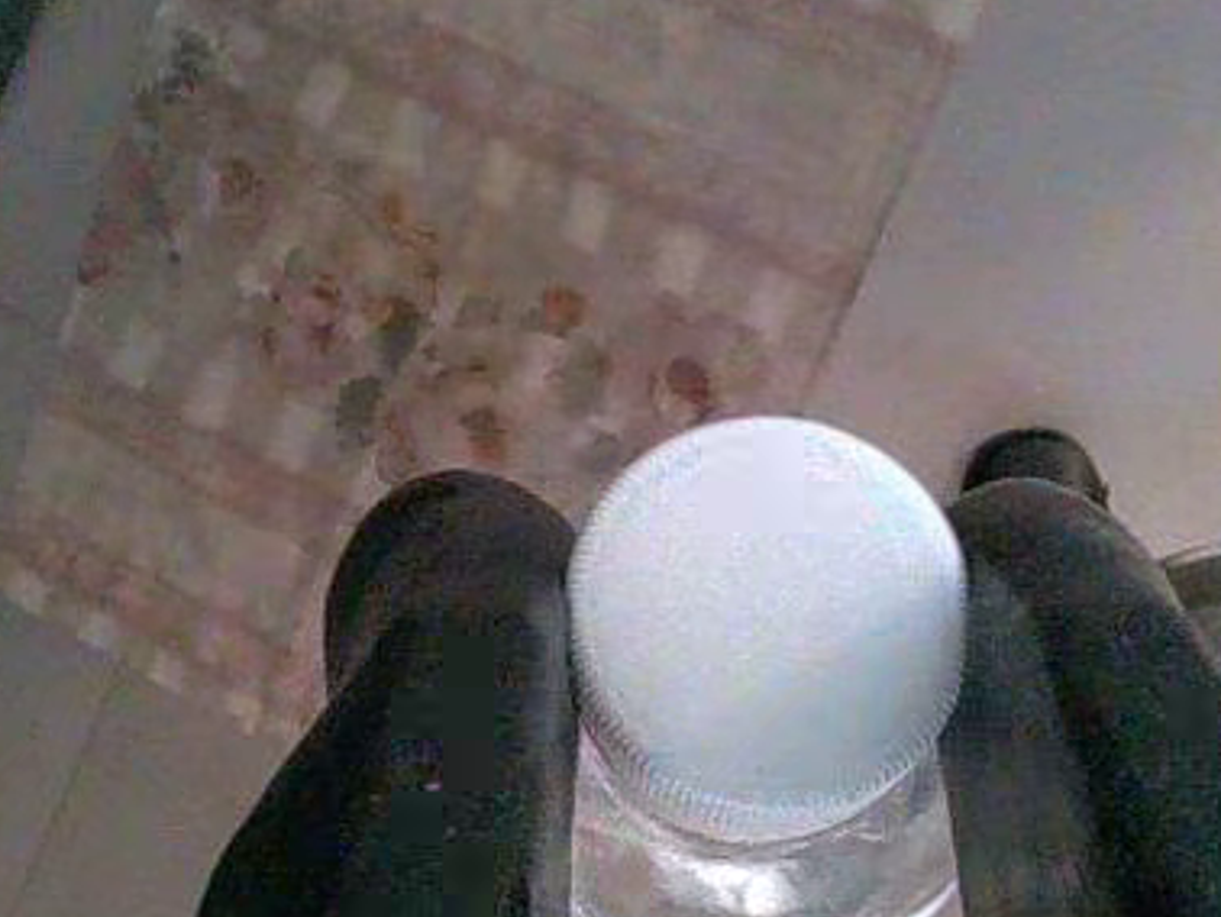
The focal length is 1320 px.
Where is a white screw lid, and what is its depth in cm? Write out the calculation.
Position in the image: (767, 576)
Edge pixels: (767, 418), (767, 837)
Apparent span = 837 - 418 = 419 px
Real span ~ 2.9 cm
Depth = focal length * real span / apparent span = 1320 * 2.9 / 419 = 9.1 cm
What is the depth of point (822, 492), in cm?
9.1
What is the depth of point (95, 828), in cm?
79.7
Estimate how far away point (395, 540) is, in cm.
9.3
